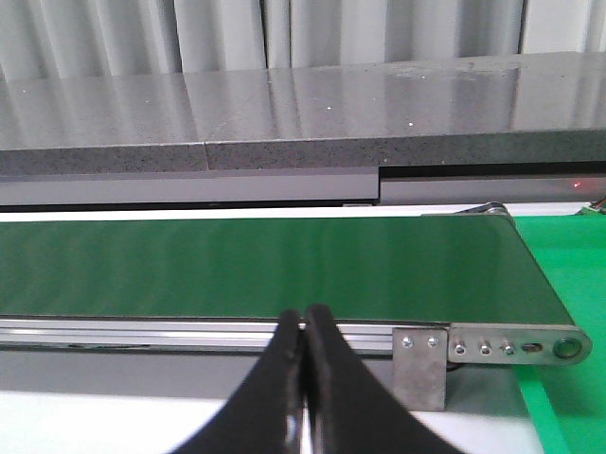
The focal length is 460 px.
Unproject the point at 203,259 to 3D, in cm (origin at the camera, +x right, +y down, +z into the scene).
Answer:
(-8.4, 3.4, 37.5)

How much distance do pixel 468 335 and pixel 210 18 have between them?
1.073m

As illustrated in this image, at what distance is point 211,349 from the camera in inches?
12.67

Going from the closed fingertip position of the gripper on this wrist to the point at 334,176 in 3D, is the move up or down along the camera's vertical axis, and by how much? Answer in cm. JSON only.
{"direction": "up", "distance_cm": 8.5}

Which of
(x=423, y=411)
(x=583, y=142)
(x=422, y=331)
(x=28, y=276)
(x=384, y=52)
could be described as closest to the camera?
(x=422, y=331)

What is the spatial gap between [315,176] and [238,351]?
0.991 ft

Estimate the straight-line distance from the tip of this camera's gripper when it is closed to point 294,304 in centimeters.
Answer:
19.8

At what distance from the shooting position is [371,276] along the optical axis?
0.335 meters

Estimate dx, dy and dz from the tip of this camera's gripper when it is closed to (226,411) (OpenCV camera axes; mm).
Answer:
(-13, -2, -45)

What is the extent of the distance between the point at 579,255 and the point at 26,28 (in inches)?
53.36

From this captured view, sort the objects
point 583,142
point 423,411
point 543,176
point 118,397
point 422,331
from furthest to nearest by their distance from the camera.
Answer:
point 543,176
point 583,142
point 118,397
point 423,411
point 422,331

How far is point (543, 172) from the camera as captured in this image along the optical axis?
0.565m

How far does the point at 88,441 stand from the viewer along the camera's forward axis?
312 millimetres

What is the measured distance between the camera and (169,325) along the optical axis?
314 mm

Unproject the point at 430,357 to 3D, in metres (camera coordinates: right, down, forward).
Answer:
(0.077, 0.087, 0.288)

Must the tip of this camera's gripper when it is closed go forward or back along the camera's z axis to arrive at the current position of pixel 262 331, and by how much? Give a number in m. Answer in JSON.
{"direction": "forward", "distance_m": 0.187}

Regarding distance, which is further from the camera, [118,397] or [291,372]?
[118,397]

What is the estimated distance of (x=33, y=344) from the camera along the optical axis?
344 millimetres

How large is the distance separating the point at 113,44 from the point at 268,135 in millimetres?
784

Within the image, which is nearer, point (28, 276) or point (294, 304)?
point (294, 304)

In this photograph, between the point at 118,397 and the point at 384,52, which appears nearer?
the point at 118,397

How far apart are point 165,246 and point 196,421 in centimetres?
14.8

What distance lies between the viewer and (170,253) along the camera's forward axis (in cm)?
39.0

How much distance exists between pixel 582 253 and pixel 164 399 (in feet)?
1.313

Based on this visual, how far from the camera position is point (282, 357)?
8.8 centimetres

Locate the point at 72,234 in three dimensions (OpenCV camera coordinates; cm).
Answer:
(-21.9, 1.6, 43.6)

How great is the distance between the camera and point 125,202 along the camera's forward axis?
651mm
